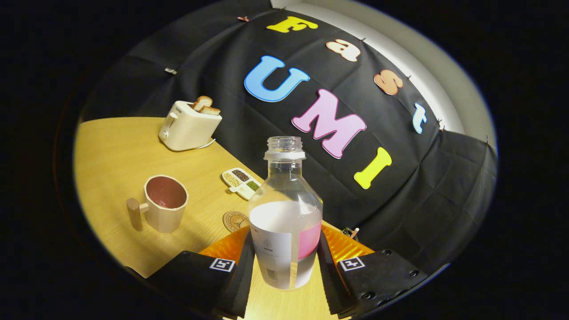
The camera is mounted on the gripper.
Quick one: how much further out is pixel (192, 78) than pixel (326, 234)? 20.5 inches.
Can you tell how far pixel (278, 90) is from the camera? 26.6 inches.
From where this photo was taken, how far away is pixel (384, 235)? 27.7 inches.
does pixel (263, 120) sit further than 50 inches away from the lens No.
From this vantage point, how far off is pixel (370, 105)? 26.9 inches.
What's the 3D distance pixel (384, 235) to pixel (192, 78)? 69.5 inches.
